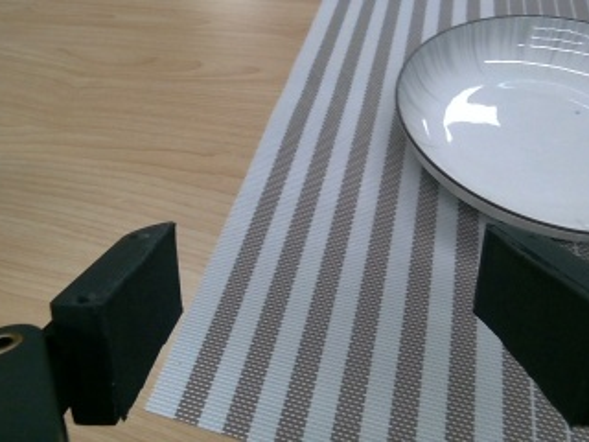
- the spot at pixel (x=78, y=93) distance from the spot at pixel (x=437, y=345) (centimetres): 31.3
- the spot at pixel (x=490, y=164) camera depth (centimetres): 23.8
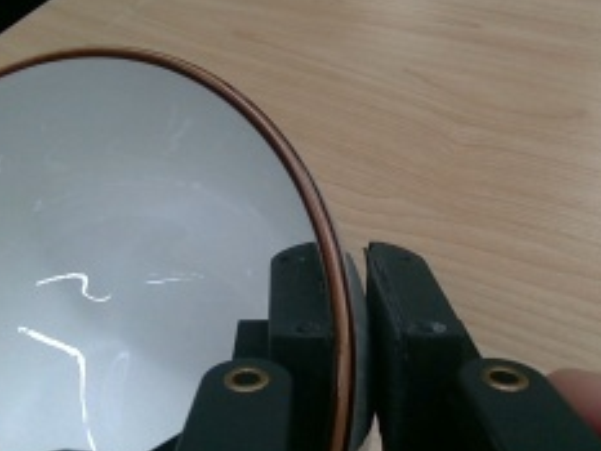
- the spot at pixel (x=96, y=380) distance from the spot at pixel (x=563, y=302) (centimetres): 17.3
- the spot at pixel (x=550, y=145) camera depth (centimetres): 27.4
